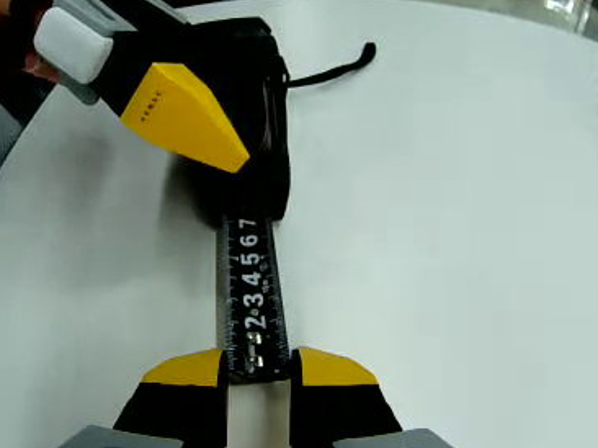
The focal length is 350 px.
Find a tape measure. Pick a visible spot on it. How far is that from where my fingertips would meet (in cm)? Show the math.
Where the fingertips would meet: at (272, 334), depth ≈ 12.5 cm
Tape measure: at (247, 277), depth ≈ 13.2 cm
Forward = object depth - fingertip depth = 13.2 - 12.5 = 0.7 cm
Right of the fingertips ≈ -1.0 cm
Down from the fingertips ≈ -2.2 cm
Straight-line distance = √(forward² + right² + down²) = √(0.7² + (-1.0)² + (-2.2)²) = 2.5 cm
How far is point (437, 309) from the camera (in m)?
0.137
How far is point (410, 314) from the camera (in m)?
0.137
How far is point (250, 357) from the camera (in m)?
0.108
